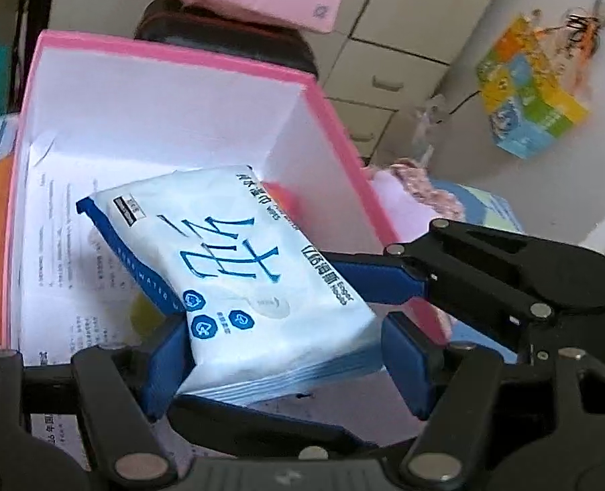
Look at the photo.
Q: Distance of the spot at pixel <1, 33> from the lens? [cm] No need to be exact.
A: 100
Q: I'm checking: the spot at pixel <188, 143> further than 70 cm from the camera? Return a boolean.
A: false
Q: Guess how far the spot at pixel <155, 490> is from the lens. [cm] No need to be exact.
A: 5
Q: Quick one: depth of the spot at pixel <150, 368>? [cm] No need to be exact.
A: 11
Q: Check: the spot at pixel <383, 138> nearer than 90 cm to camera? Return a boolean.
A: false
